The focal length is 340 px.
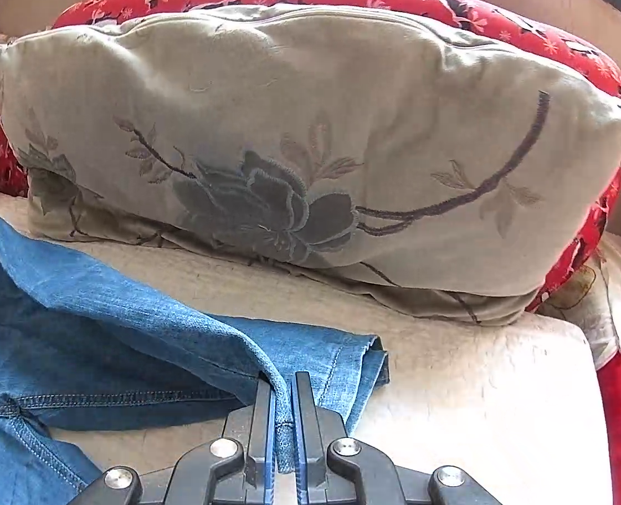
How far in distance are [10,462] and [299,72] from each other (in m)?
0.333

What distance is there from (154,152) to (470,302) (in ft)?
0.982

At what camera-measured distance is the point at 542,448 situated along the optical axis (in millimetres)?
210

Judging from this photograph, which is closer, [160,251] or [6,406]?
[6,406]

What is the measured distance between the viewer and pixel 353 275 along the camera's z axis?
0.298m

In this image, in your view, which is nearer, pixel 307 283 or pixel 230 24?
pixel 230 24

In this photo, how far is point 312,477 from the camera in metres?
0.068

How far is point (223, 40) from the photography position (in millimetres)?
198

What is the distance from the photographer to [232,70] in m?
0.204

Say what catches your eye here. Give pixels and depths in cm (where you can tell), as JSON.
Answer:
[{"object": "leg hem", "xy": [285, 438]}, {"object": "grey flower-embroidered pillow", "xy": [299, 149], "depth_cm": 22.6}, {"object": "leg cuff", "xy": [360, 360]}]

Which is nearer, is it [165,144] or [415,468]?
[415,468]

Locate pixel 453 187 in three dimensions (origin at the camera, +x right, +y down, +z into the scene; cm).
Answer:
(9.6, -4.5, 21.3)

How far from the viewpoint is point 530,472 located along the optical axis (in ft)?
0.635

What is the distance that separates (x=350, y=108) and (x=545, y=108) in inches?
5.15

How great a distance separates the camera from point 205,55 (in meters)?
0.202

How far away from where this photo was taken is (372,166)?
8.80 inches

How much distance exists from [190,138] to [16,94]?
211 millimetres

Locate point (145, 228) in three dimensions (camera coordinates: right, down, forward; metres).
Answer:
(-0.177, -0.030, 0.340)
